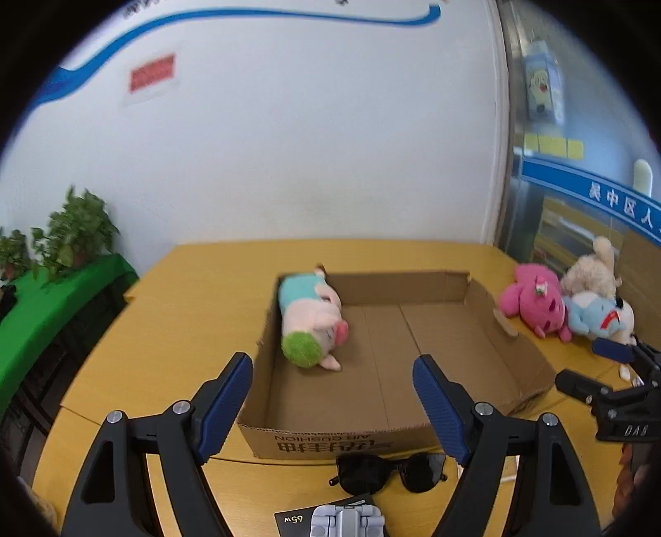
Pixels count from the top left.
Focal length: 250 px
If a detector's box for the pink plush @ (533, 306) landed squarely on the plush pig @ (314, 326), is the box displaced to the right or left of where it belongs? left
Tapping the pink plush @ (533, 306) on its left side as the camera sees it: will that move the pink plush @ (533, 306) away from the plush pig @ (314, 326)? yes
